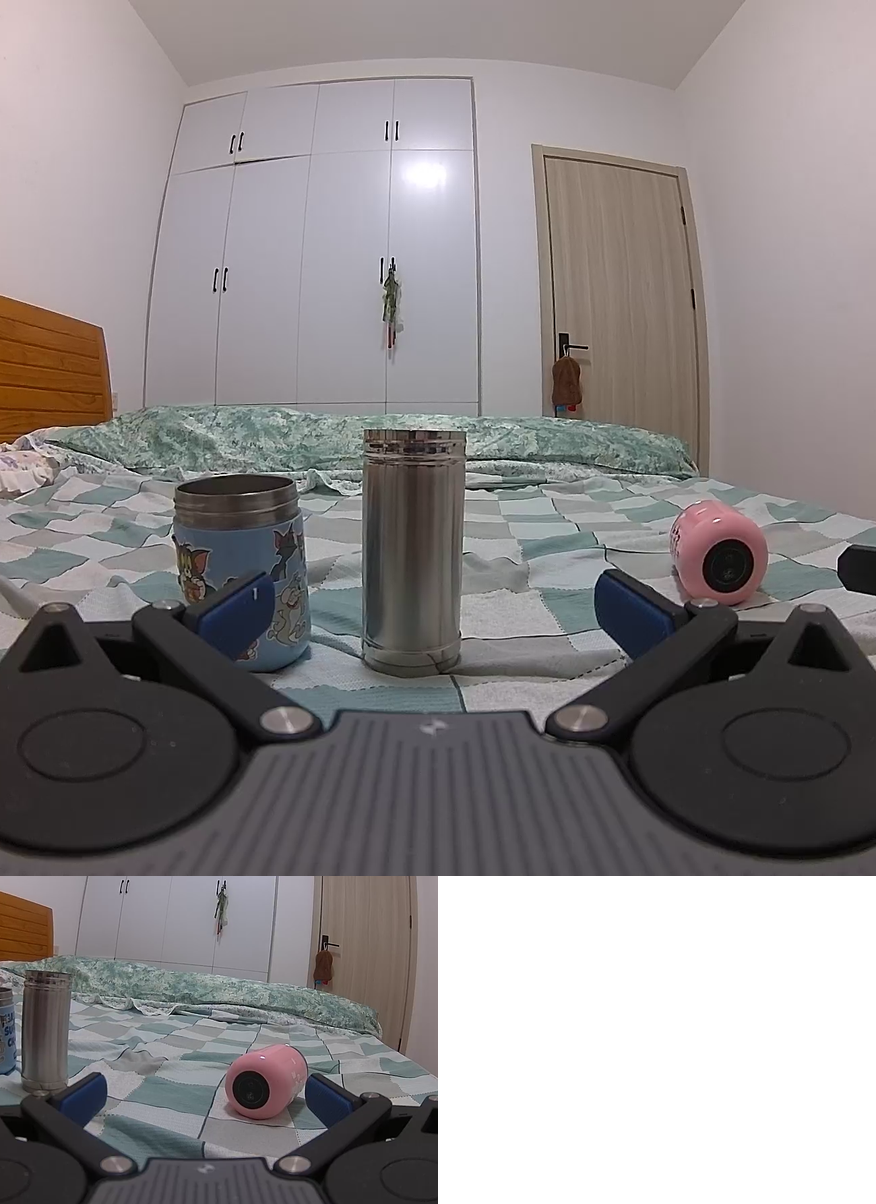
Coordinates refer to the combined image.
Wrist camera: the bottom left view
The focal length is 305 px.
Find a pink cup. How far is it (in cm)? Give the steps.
Location: (263, 1082)
Endpoints: (257, 1050), (277, 1114)
Size in the image = √((277 − 257)² + (1114 − 1050)²) = 67 px
Real size ≈ 7.7 cm
Depth = focal length × real size / size in the image = 305 × 7.7 / 67 = 35.1 cm
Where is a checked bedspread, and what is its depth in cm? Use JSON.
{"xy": [165, 1048], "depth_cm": 61.1}
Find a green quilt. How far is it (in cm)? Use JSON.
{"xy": [227, 990], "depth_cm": 117.6}
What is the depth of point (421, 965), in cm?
203.8
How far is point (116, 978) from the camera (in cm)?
136.1
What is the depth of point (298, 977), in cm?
225.2
